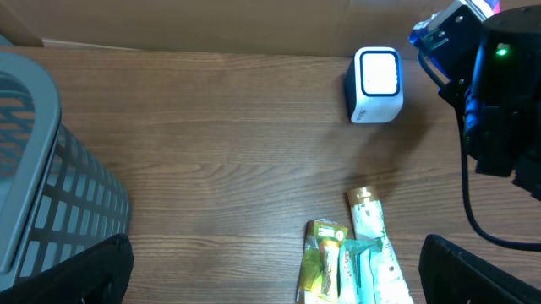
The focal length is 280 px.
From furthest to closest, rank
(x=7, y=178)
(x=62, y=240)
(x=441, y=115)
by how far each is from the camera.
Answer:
(x=441, y=115) → (x=7, y=178) → (x=62, y=240)

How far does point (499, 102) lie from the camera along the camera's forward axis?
21.2cm

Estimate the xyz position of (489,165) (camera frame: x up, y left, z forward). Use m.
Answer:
(-0.011, -0.193, 0.242)

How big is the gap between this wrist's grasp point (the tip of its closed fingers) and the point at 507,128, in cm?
23.2

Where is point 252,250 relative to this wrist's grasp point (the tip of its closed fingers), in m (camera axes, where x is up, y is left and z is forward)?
(-0.125, 0.032, 0.351)

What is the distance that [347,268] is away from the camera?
1.346 ft

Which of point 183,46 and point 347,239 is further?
point 183,46

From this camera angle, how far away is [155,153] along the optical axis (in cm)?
49.7

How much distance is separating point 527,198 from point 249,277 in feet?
1.734

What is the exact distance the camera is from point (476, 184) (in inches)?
20.10

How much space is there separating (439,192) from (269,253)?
1.081 ft

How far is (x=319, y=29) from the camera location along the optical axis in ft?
1.776

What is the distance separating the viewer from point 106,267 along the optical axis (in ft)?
0.236

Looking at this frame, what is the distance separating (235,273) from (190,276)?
0.229 feet

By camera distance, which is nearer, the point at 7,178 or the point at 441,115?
the point at 7,178

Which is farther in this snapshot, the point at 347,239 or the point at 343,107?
the point at 343,107

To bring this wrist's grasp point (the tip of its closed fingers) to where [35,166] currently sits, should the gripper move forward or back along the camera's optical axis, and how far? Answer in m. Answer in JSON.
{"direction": "forward", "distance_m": 0.097}

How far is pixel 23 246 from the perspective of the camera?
0.603ft

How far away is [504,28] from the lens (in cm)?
19.6

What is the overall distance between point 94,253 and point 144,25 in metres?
0.589

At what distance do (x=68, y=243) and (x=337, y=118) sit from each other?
1.509ft

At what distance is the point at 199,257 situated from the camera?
0.438 metres

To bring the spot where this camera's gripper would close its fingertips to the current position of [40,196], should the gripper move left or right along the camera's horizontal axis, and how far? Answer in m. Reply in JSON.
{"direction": "left", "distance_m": 0.168}

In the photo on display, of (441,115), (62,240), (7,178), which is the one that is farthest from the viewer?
(441,115)

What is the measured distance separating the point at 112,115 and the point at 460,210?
2.196ft

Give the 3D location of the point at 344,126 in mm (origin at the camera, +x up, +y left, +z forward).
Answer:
(53, -141, 540)

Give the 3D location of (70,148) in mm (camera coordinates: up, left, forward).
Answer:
(5, 200, 268)
